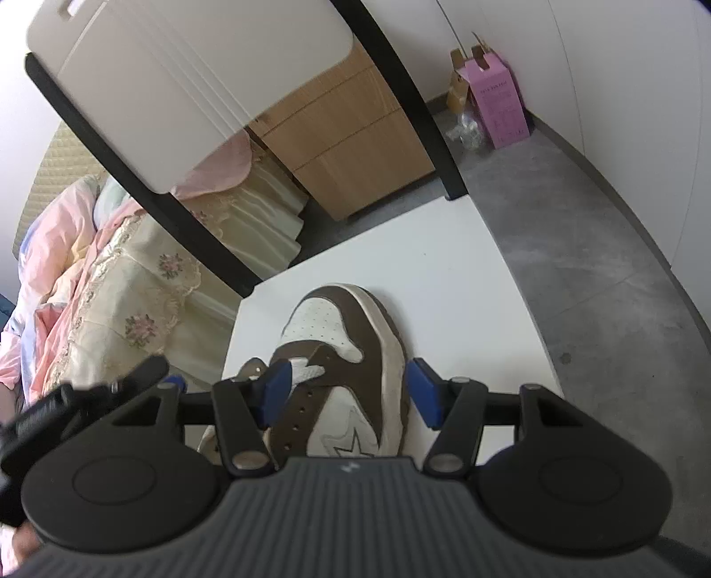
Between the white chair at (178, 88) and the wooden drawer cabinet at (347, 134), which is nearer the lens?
white chair

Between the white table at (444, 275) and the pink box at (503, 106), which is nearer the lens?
white table

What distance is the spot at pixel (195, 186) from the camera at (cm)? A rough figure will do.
69

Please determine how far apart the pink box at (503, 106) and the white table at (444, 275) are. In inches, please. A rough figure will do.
31

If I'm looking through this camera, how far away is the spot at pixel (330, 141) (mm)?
848

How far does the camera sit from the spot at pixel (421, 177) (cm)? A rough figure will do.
102

